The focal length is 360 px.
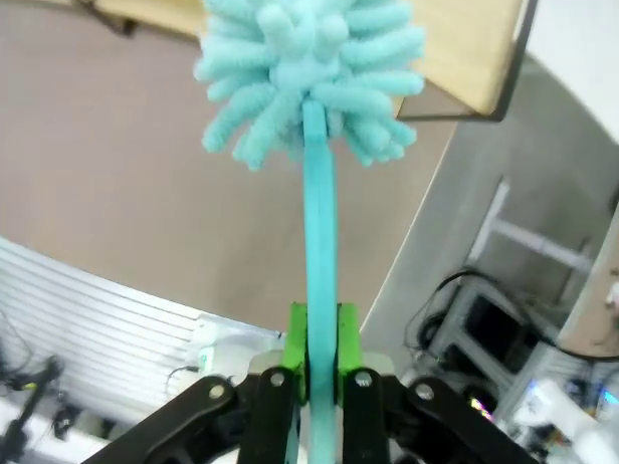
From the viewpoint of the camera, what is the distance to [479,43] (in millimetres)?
227

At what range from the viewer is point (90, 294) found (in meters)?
0.707

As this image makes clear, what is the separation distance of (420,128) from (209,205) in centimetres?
37.9

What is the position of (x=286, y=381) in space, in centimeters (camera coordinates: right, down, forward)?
(-0.6, 4.2, 9.6)

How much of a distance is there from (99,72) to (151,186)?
8.25 inches

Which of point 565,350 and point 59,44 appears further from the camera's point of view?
point 565,350

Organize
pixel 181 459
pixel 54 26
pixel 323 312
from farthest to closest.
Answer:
pixel 54 26, pixel 323 312, pixel 181 459

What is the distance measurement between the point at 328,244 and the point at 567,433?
140.0 centimetres

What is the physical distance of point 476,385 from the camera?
1.762 m

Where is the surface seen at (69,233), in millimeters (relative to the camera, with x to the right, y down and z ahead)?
(-415, 0, 534)

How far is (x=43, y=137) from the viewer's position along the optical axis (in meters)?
0.479

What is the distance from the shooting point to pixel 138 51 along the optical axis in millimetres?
476

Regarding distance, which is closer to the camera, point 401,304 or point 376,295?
point 376,295

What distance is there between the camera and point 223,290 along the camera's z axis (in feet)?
2.015

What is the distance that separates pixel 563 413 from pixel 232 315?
120.2 centimetres

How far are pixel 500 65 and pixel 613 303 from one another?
128.6 cm

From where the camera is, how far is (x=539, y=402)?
1.049m

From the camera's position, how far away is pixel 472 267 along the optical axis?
1.683m

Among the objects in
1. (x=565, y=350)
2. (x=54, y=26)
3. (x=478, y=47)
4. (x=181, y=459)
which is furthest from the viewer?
(x=565, y=350)

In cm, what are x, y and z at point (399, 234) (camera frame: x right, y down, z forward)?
(16.2, 0.4, 64.1)

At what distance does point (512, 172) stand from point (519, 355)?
39.64 inches

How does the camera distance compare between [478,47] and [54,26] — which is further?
[54,26]

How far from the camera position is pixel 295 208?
59.5 centimetres
